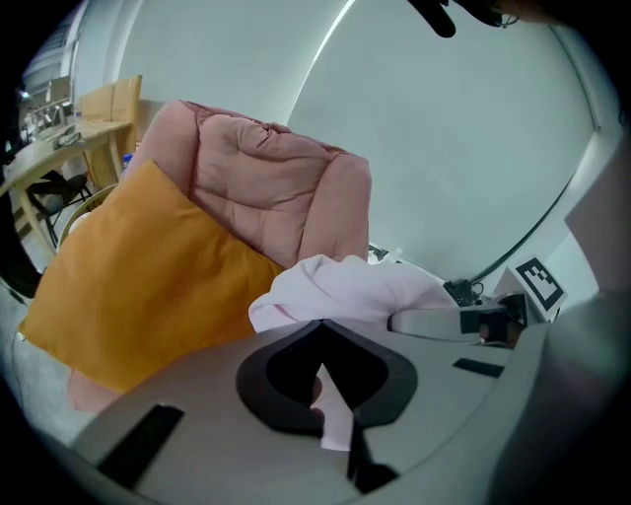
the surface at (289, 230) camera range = 0.437 metres
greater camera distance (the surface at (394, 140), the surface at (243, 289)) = The surface at (394, 140)
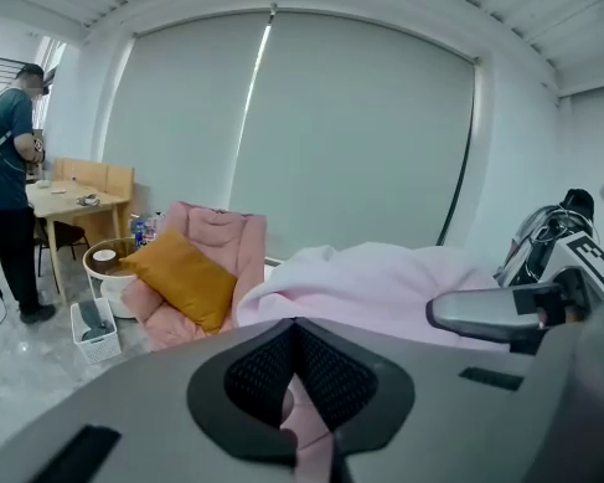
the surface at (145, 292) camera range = 0.647 metres
